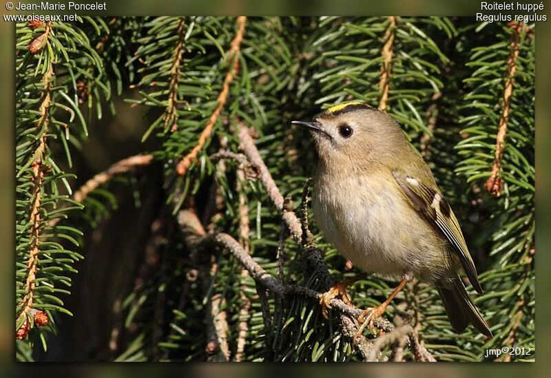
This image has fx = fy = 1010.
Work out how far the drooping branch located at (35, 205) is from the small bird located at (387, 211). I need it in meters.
0.100 meters
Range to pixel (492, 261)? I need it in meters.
0.314 meters
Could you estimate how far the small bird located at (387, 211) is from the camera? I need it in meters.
0.291 meters
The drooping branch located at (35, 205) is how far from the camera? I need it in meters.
0.283 meters
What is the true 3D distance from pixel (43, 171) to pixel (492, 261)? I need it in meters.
0.140 meters
